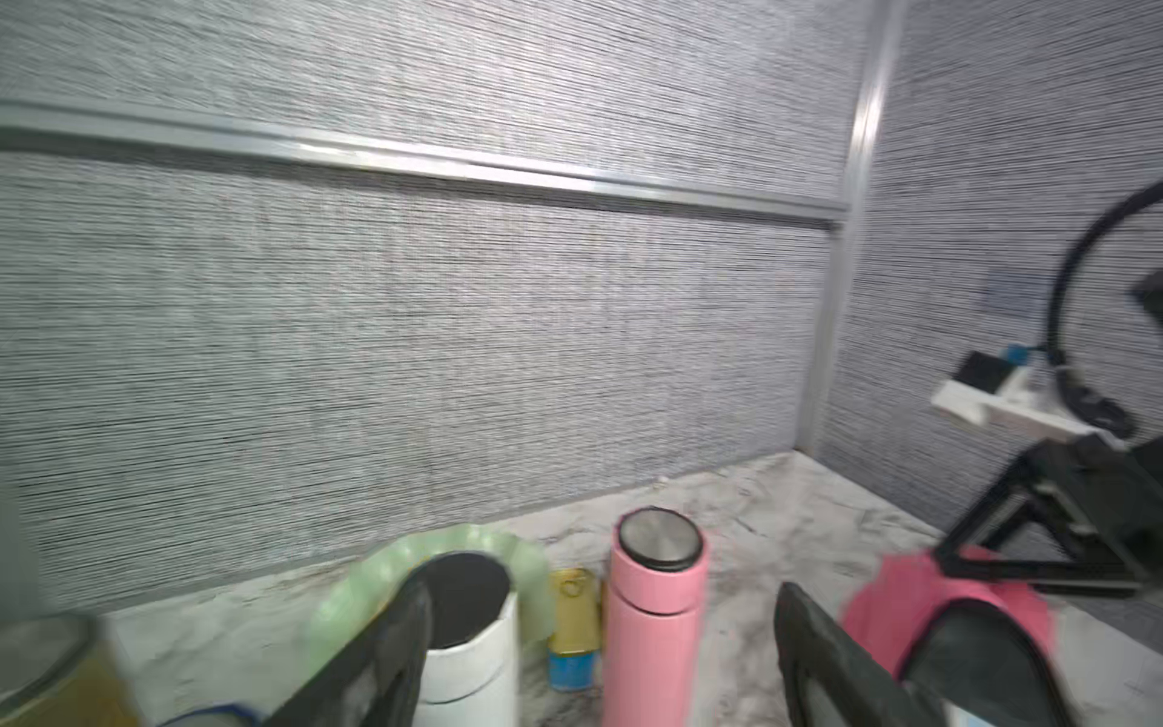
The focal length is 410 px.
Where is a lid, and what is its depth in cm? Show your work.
Position in the image: (660, 538)
Edge pixels: (621, 521), (698, 556)
Size in pixels = sqrt((698 - 621)^2 + (556 - 521)^2) = 85 px
True size ≈ 5.2 cm
Depth = focal length * true size / size in pixels = 410 * 5.2 / 85 = 25.1 cm
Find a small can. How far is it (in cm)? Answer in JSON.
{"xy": [575, 642], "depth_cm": 38.1}
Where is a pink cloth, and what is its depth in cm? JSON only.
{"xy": [894, 607], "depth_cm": 26.1}
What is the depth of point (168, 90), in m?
0.392
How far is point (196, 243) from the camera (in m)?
0.429
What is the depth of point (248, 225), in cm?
44.3
